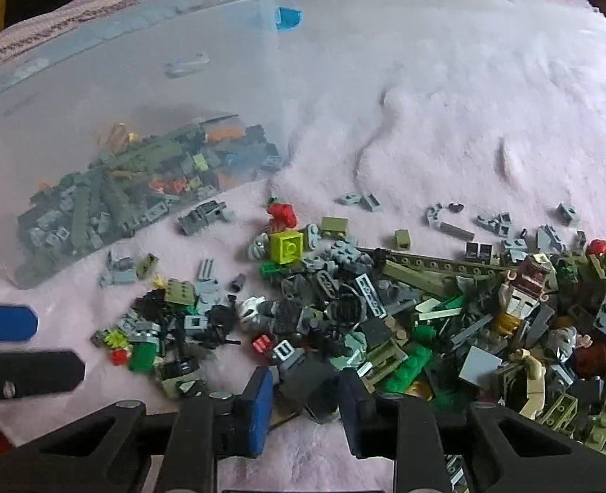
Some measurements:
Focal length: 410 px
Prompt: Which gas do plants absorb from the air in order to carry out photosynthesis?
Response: Plants absorb carbon dioxide for photosynthesis.

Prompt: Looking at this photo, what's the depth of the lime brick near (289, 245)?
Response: approx. 247 millimetres

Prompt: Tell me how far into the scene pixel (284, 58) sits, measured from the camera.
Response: approx. 558 millimetres

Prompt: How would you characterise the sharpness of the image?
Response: The image is somewhat soft and grainy, so fine details are not crisp.

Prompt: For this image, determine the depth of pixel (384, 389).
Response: approx. 178 millimetres

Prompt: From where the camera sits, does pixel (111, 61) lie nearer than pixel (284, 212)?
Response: yes

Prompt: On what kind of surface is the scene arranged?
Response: The scene is arranged on a soft, pale pinkish fabric, similar to a blanket.

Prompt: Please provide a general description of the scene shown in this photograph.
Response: Many small plastic building pieces, mostly grey, olive and green with a few brighter ones, are scattered in a pile. A translucent plastic container holding more pieces stands at the upper left. Dark gripper jaws extend into view from the bottom edge.

